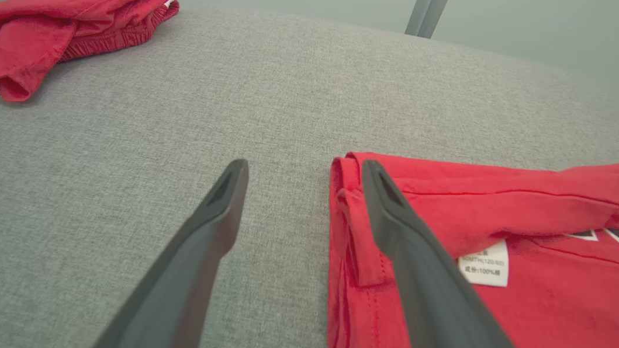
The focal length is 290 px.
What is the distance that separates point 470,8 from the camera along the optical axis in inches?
24.57

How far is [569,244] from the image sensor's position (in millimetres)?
175

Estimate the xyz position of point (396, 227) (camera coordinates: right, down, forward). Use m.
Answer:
(0.023, 0.014, 0.079)

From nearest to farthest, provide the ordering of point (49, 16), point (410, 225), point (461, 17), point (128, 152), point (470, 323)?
point (470, 323) → point (410, 225) → point (128, 152) → point (49, 16) → point (461, 17)

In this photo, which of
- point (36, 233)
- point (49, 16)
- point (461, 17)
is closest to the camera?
point (36, 233)

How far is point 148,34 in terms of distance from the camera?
0.258 metres

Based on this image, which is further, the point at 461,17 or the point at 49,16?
the point at 461,17

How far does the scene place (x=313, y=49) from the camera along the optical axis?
29.1 centimetres

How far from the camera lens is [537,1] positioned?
59.8 centimetres

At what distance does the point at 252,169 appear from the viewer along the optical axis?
181mm

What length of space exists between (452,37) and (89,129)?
2.504ft

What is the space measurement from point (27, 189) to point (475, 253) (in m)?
0.254

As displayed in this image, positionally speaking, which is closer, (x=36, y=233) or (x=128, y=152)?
(x=36, y=233)

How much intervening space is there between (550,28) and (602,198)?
27.55 inches

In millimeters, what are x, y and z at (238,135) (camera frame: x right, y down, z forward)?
(-50, -28, 197)

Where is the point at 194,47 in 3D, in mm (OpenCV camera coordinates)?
(-114, -126, 266)

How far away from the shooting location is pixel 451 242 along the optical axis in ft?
0.487

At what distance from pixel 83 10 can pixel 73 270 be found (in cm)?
20.0

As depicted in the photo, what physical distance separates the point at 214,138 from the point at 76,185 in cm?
8.5

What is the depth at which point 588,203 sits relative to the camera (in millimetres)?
167

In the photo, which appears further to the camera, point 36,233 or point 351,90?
point 351,90

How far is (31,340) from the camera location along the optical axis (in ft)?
0.385

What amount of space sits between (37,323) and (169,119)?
13.4cm
